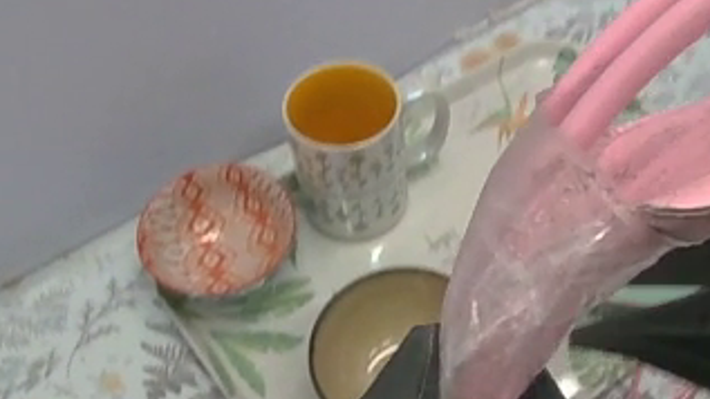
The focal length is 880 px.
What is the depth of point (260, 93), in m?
0.754
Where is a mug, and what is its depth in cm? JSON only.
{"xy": [346, 200], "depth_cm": 67.4}
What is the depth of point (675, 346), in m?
0.394
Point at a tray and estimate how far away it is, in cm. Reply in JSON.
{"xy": [251, 341], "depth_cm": 67.4}
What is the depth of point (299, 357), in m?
0.670
